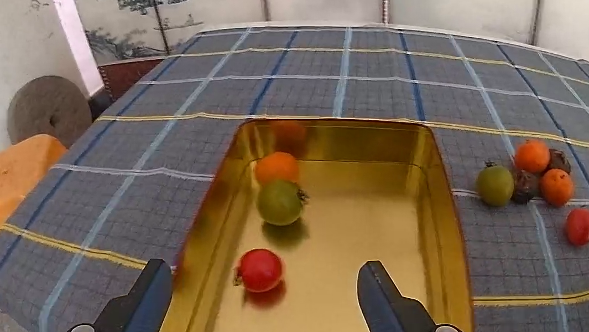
**Question:** Is it accurate to tell a viewer of this photo that the red fruit at 260,269 sits on the left side of the green fruit at 493,181?
**Answer:** yes

**Question:** Sweeping across the image from its left edge, which of the red fruit at 260,269 or the green fruit at 493,181 would the gripper draw level with first?
**Answer:** the red fruit

**Question:** Would turning the camera right reduce the error in centring the orange stool at 17,168?
**Answer:** no

**Question:** If each object's y is its pixel distance from the top edge of the image, which is farther from zero, the red fruit at 260,269 or the green fruit at 493,181?
**Answer:** the red fruit

